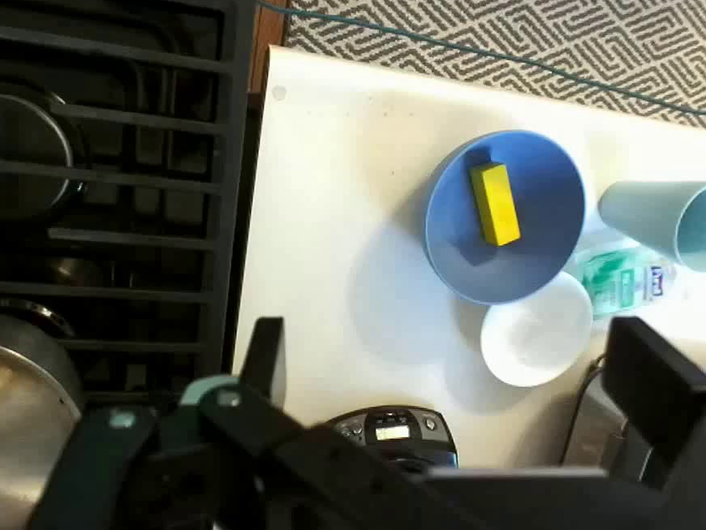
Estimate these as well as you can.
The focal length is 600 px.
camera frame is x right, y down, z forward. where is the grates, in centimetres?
(-16.0, 1.8, 52.7)
